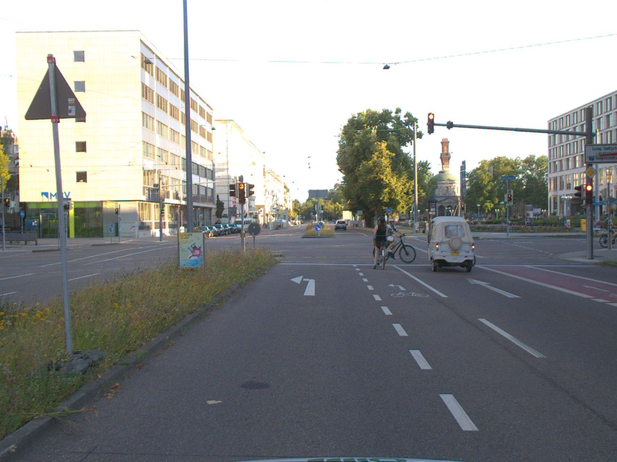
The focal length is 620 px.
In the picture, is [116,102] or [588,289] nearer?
[588,289]

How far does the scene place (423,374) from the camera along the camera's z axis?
6320 mm

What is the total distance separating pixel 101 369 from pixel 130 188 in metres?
69.2

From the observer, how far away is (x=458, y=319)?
9.88 meters

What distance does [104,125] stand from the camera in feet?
237

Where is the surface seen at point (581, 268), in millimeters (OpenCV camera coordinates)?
(9450, 1253, 21304)

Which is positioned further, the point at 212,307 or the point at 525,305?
the point at 525,305

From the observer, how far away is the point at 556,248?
112ft

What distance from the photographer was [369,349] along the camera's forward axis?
753cm

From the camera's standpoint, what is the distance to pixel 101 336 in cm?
685

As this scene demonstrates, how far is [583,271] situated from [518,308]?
1055 centimetres

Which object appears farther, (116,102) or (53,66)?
(116,102)

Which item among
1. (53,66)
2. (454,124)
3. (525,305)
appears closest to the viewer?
(53,66)

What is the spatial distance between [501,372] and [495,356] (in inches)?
34.9

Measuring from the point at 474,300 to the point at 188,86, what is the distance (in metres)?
9.06

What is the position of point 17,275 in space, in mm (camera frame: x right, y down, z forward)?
(-10592, 1561, 22981)

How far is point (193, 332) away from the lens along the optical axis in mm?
8692

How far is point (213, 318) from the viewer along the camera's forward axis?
9.96m

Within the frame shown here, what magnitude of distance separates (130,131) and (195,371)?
229 feet

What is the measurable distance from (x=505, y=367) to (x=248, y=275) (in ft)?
33.7

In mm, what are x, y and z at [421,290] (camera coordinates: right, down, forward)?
(2600, 1305, 14310)

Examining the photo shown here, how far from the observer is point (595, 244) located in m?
36.2

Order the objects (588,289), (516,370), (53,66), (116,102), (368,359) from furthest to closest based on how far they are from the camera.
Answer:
(116,102), (588,289), (368,359), (516,370), (53,66)
